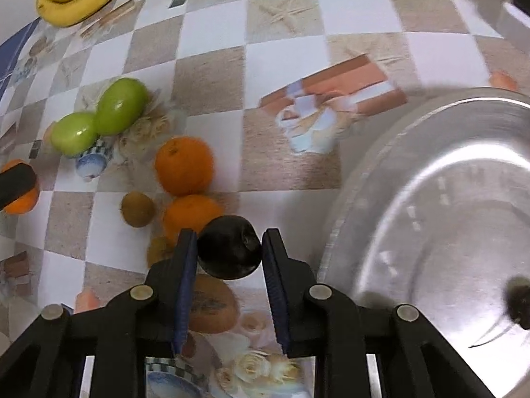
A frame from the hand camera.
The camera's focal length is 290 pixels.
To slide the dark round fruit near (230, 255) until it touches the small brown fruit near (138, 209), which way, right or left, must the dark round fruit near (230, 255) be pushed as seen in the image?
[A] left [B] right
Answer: A
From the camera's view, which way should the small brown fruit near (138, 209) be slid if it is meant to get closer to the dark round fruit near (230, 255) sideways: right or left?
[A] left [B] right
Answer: B
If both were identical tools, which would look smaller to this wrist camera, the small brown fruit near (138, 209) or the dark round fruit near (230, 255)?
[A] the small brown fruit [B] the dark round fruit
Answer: A
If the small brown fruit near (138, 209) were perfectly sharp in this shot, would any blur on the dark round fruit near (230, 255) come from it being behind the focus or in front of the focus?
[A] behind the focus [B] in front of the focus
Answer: B
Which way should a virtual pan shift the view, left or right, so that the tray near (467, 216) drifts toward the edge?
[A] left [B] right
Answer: A
